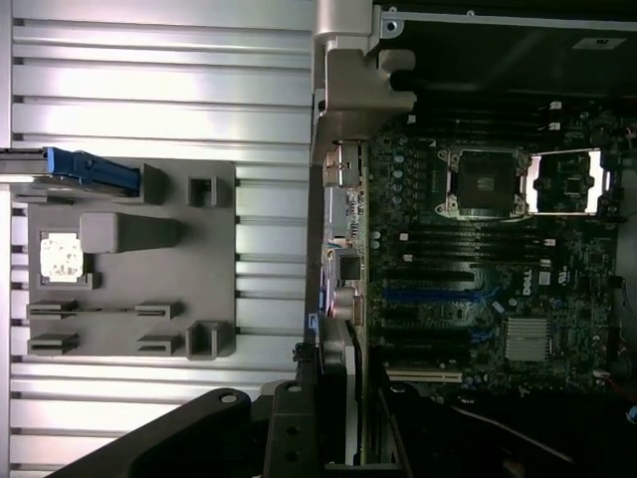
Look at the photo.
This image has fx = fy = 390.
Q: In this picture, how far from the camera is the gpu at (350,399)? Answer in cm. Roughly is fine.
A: Roughly 12 centimeters.
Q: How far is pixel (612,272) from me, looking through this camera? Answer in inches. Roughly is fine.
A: It's roughly 16 inches from the lens.
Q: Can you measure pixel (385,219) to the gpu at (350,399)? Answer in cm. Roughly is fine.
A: Estimated: 29 centimeters.
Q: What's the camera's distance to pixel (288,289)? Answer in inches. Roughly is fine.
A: Around 17 inches.
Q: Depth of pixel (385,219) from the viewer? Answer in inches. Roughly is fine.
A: Pixel (385,219) sits about 16 inches away.
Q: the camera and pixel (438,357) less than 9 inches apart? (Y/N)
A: N
